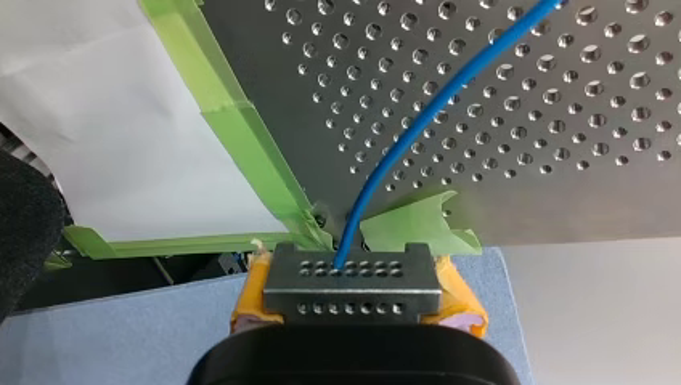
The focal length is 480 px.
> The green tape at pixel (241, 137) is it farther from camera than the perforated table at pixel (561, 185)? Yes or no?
yes
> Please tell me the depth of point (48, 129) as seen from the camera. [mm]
437 millimeters
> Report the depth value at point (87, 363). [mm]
553 millimeters
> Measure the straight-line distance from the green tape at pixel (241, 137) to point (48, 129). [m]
0.213 meters
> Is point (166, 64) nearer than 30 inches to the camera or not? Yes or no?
yes
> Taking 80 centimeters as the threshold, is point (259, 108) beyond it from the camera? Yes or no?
no
